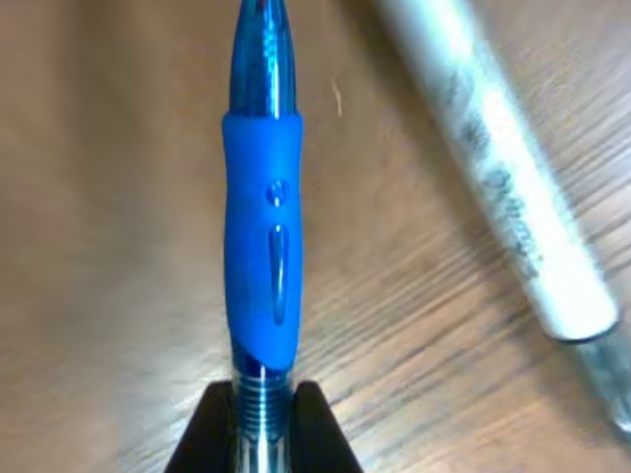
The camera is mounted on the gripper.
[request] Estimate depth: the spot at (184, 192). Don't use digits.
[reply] four inches
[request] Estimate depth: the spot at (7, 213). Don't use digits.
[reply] four inches
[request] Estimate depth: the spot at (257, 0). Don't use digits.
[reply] three inches
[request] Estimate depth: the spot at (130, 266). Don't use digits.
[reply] four inches
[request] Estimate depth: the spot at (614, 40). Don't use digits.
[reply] four inches
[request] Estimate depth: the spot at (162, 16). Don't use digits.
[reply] four inches
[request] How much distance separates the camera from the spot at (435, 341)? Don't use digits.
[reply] five inches
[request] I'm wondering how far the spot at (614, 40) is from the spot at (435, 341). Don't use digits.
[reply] three inches
